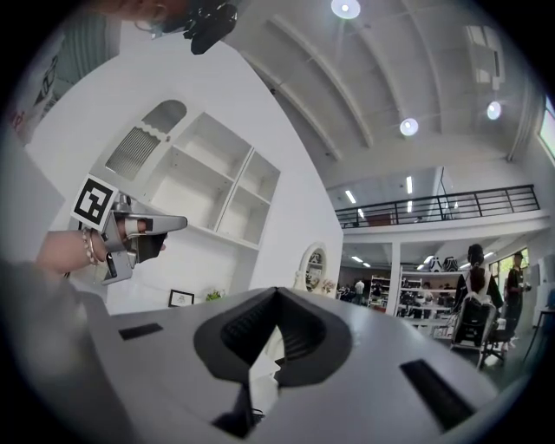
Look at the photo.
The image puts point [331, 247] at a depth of 1.98 m.
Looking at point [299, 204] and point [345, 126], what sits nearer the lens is point [299, 204].
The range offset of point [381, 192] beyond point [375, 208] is 0.57 m.
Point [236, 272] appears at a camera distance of 0.89 m.
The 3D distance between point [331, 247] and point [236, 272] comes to 1.59 m.
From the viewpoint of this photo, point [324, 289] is 1.58 m away.
